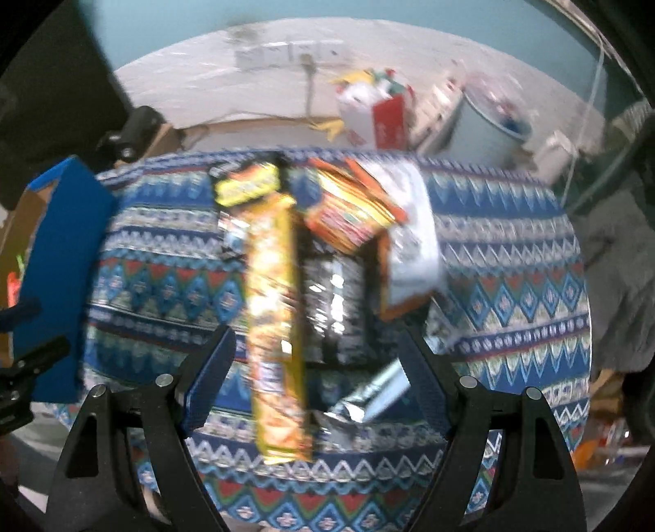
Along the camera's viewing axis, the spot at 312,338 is 8 inches out.
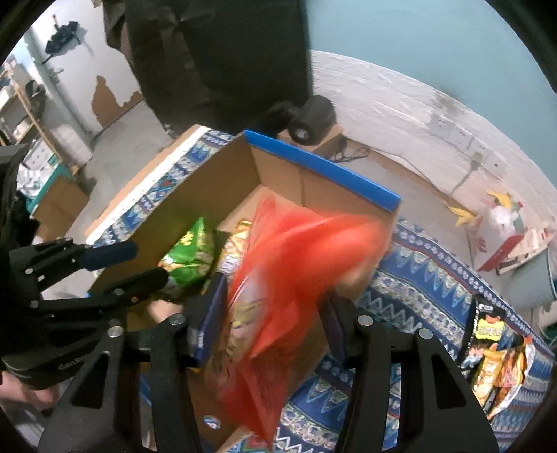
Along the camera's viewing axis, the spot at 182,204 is 10 inches out.
